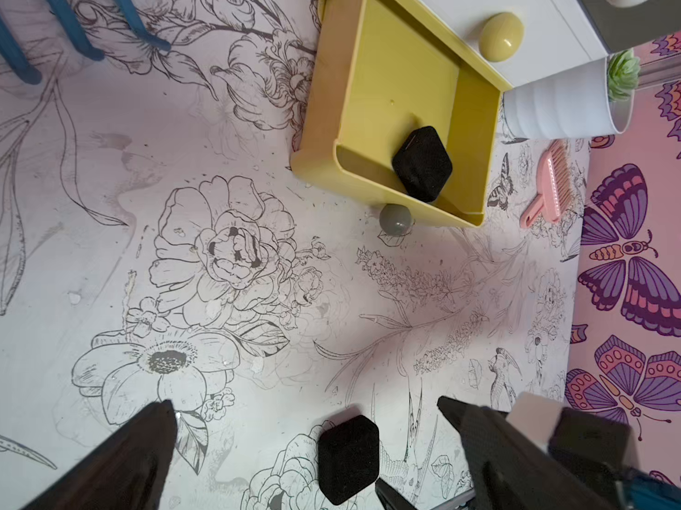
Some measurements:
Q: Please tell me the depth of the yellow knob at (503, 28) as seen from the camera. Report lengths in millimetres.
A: ~216 millimetres
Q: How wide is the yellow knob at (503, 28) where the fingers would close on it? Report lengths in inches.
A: ~1.1 inches
